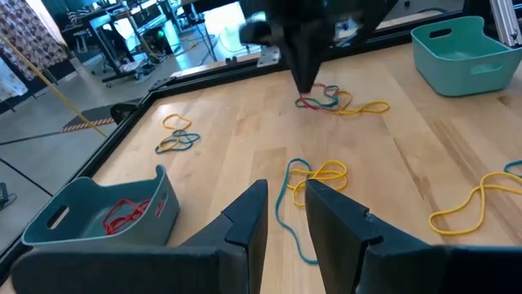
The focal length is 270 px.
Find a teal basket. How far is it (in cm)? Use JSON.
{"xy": [84, 200], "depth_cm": 35.4}
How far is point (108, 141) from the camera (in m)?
0.523
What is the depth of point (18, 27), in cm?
415.9
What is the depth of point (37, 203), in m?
2.089
